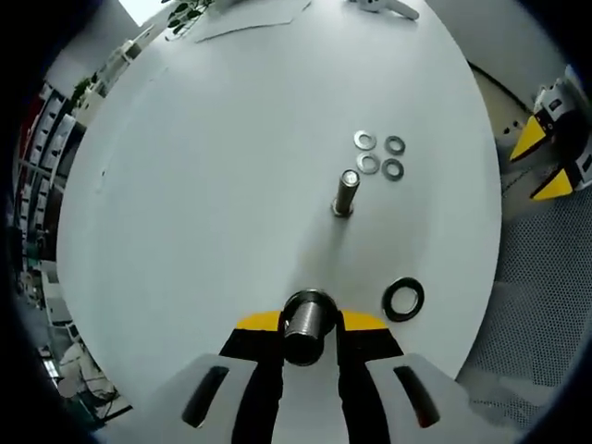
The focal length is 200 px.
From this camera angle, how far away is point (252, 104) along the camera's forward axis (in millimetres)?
169

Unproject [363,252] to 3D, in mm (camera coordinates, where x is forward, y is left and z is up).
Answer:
(137, -42, -21)

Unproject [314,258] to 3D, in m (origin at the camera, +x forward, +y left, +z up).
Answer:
(0.141, -0.007, -0.025)

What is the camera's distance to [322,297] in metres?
0.13

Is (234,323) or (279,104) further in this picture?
(279,104)

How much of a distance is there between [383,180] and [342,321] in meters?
0.11

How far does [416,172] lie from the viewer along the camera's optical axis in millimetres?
140

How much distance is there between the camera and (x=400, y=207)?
139 mm

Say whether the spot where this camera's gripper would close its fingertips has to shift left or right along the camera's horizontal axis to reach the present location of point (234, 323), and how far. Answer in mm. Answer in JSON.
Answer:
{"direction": "left", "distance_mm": 57}

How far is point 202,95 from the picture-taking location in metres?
0.18

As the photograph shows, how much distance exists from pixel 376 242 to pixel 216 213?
132 millimetres

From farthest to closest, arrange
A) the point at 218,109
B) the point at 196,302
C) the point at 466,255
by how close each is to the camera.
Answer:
the point at 218,109, the point at 196,302, the point at 466,255

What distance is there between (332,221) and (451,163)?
128 mm

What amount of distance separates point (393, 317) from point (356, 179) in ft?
0.36

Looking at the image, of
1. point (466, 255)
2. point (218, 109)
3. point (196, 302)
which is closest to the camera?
point (466, 255)

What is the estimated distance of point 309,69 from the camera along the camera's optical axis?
170mm

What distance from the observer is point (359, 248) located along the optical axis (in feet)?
0.45

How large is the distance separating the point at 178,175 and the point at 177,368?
21.7cm

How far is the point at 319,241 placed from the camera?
0.467ft

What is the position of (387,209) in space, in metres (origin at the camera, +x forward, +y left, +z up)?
(0.140, -0.062, 0.012)

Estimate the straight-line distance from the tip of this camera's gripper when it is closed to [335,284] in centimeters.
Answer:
2.8

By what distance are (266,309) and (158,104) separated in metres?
0.34

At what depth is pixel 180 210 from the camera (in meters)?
0.16

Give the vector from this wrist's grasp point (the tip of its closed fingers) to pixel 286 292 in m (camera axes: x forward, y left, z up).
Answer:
(0.015, 0.012, -0.001)

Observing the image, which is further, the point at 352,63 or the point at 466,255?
the point at 352,63

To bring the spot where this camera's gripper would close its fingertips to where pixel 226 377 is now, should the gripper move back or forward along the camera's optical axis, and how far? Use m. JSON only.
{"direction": "back", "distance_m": 0.079}

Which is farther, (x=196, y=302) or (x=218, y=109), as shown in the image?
(x=218, y=109)
